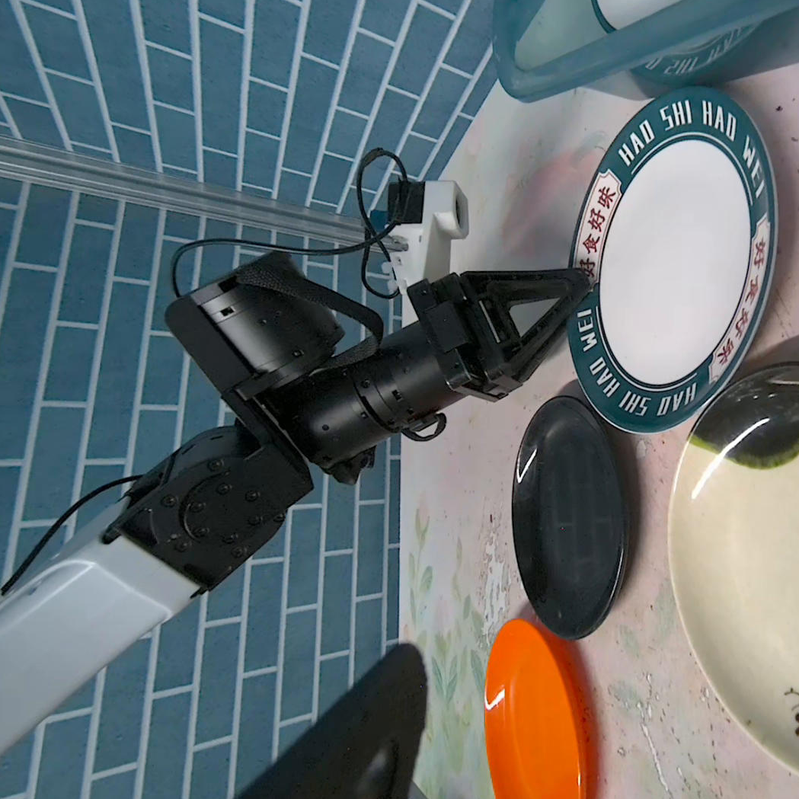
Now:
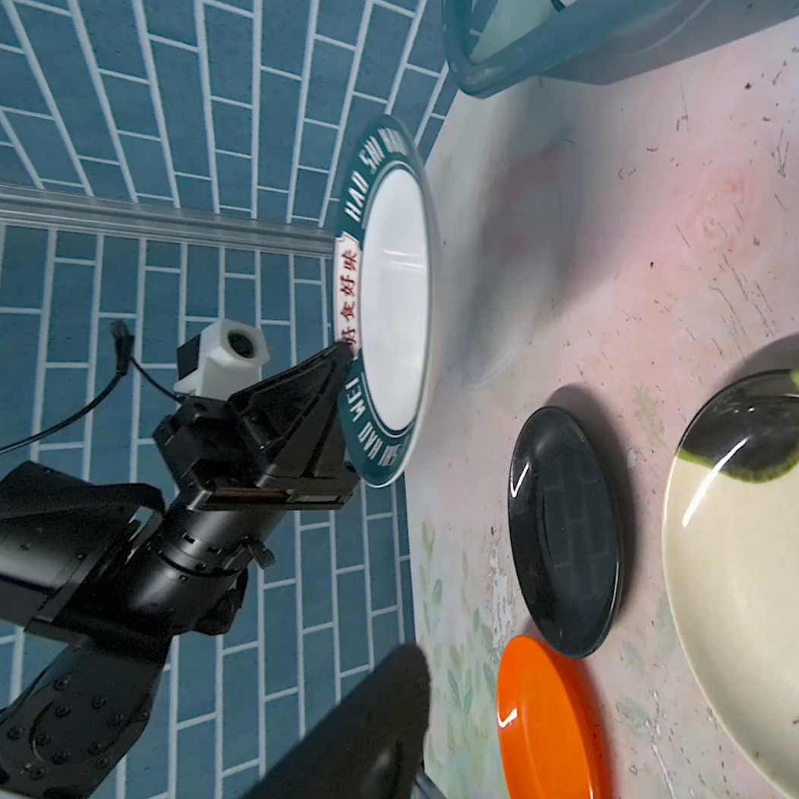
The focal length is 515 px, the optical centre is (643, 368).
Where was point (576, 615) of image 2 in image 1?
[576, 599]
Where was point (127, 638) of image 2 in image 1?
moved
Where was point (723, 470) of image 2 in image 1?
[730, 456]
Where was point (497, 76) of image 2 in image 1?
[545, 84]
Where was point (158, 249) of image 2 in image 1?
[178, 220]
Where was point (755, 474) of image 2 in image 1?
[762, 461]
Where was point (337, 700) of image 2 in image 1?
[317, 686]
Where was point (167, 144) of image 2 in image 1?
[200, 118]
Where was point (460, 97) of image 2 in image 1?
[496, 99]
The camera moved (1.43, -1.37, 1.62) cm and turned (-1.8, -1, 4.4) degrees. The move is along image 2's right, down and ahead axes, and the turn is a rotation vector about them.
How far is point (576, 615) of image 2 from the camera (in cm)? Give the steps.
Same point in image 1: (576, 599)
Lens distortion: small, but non-square pixels can throw off triangulation
Depth ~ 33.3 cm
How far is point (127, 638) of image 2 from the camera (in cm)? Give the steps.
Same point in image 1: it moved, so can't triangulate
Depth ~ 28.6 cm
